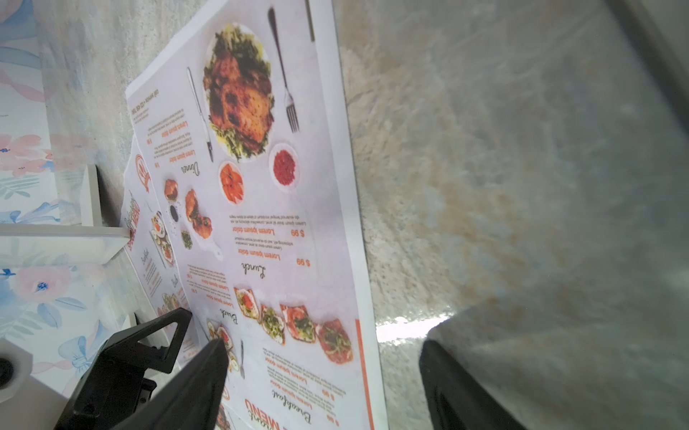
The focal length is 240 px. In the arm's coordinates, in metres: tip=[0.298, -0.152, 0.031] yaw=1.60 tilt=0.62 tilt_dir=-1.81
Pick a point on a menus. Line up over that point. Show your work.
Menus: at (249, 229)
Going straight down, the gripper lands at: (359, 317)
Error right in the picture: about -0.076 m
Error up in the picture: about 0.025 m
Picture right, in the arm's axes = (cos(yaw), sin(yaw)) = (cos(1.60), sin(1.60)) = (-0.029, 1.000)
Picture up, in the arm's axes = (-sin(yaw), cos(yaw)) = (-1.000, -0.029)
Move = error right * picture right + error up * picture up = -0.076 * (-0.029, 1.000) + 0.025 * (-1.000, -0.029) = (-0.023, -0.077) m
Goal = tip + move = (0.298, -0.152) + (-0.023, -0.077) = (0.275, -0.229) m
Length of the move = sqrt((-0.023)^2 + (-0.077)^2) = 0.080 m
Lined up before the move (within 0.02 m)? 0.080 >= 0.02, so no
